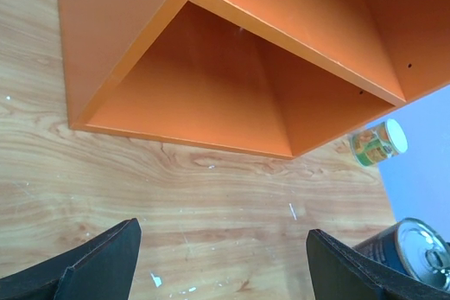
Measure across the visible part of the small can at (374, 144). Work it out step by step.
Actual size ≈ 10.8 cm
Endpoints: (353, 154), (403, 132)
Size in the image = √((403 - 353)² + (154 - 132)²) = 55 px
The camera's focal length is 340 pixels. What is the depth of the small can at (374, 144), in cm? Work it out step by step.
Depth = focal length × actual size / size in the image = 340 × 10.8 / 55 = 66.8 cm
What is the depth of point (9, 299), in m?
0.063
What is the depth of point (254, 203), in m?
0.451
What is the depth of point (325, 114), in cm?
49.2
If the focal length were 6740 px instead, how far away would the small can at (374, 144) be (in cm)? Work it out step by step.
Depth = focal length × actual size / size in the image = 6740 × 10.8 / 55 = 1323.5 cm
